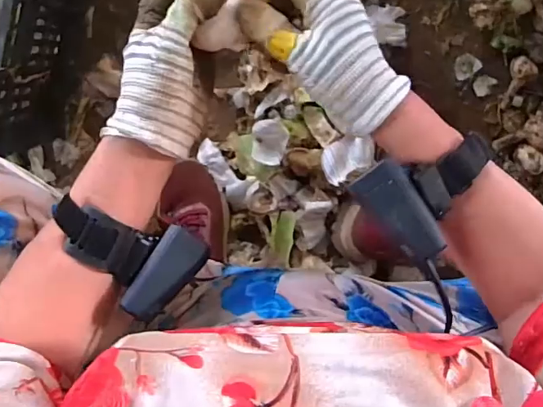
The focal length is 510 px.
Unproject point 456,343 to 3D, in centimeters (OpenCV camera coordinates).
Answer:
(10.7, 8.3, 26.9)

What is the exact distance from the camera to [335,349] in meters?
0.261

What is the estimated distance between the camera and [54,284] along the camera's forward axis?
0.301m

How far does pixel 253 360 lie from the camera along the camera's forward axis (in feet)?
0.810

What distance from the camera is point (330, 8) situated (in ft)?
1.030

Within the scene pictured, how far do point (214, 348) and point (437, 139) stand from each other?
0.618ft

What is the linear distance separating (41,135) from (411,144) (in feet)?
1.655

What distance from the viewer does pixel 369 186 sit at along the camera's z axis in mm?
315

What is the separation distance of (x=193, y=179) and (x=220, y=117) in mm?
94

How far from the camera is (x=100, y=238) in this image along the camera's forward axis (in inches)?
12.05

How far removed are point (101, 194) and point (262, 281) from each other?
0.453 ft

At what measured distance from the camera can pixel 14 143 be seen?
0.545 meters

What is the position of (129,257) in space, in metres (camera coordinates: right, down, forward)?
(-0.094, 0.038, 0.331)

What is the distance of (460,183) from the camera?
31.2 cm

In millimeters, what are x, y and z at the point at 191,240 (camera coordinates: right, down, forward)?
(-53, 25, 334)

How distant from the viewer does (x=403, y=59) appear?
64.5cm

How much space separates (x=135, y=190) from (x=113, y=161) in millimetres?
24
